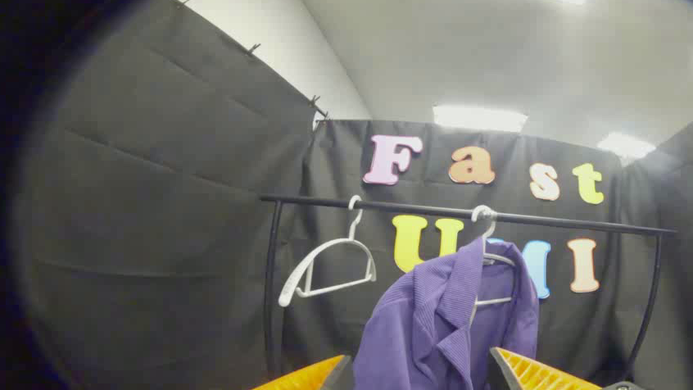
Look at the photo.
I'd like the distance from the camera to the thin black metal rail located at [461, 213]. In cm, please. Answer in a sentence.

In this image, the depth of the thin black metal rail located at [461, 213] is roughly 46.5 centimeters.

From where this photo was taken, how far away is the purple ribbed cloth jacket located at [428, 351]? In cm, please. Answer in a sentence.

The camera is separated from the purple ribbed cloth jacket located at [428, 351] by 27.3 centimeters.

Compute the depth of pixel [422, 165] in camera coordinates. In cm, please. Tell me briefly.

The distance from the camera to pixel [422, 165] is 138.5 centimeters.

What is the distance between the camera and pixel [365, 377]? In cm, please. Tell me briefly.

Looking through the camera, pixel [365, 377] is about 25.5 centimeters away.

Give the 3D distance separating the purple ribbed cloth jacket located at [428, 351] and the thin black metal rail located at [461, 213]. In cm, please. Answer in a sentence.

distance from the purple ribbed cloth jacket located at [428, 351] to the thin black metal rail located at [461, 213] is roughly 30.0 centimeters

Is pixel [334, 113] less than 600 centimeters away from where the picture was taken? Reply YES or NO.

YES

